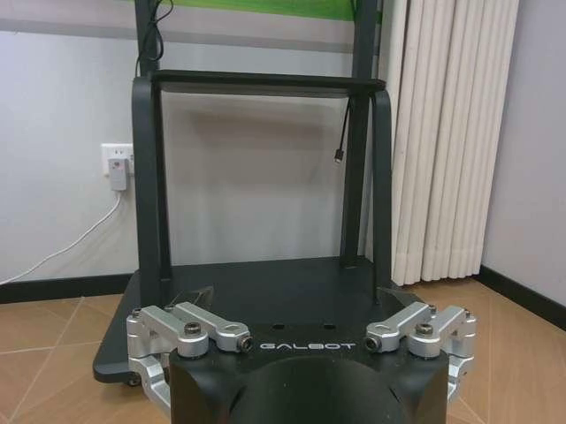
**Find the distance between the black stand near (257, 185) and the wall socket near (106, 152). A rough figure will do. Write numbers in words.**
forty-two centimetres

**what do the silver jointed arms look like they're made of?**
metal, maybe aluminum

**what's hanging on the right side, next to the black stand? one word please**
curtain

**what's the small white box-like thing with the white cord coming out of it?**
a plug-in power adapter

